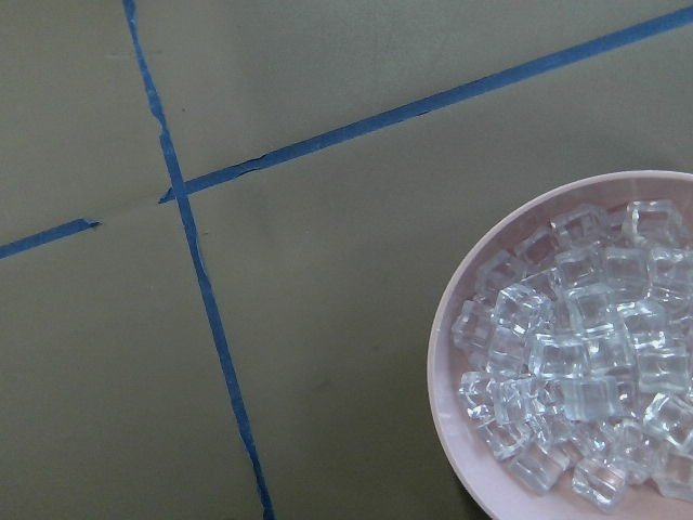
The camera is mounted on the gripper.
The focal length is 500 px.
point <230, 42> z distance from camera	0.377 meters
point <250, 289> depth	0.381 meters
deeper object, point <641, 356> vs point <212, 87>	Point <212, 87>
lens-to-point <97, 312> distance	0.405 meters
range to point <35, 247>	0.414 meters
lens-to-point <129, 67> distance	0.394 meters
